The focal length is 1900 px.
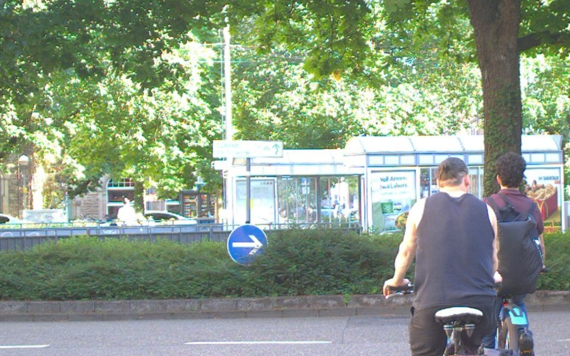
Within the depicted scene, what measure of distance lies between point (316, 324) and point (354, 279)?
11.4ft

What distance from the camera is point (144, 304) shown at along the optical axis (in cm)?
2667

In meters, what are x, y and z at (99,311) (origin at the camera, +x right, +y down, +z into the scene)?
(-2.59, 1.85, 26.71)

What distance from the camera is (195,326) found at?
74.6ft

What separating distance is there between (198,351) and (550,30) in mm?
15842

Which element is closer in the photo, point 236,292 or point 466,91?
point 236,292

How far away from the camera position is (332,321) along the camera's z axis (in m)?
23.7

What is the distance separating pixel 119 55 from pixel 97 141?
3724 cm

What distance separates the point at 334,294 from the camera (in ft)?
86.9

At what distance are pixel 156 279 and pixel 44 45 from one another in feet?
15.4

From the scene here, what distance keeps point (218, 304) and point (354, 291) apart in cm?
189

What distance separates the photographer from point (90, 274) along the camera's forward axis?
27.3m

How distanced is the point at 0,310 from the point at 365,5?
300 inches

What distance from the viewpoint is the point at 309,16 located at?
3317cm

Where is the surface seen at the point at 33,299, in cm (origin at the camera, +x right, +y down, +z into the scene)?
(-358, 171, 2721)

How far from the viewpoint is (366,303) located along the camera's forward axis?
26.1 m

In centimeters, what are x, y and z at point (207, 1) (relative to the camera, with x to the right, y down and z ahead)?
(-124, -280, 3060)

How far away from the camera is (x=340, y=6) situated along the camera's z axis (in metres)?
30.6

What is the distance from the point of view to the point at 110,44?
32980 mm
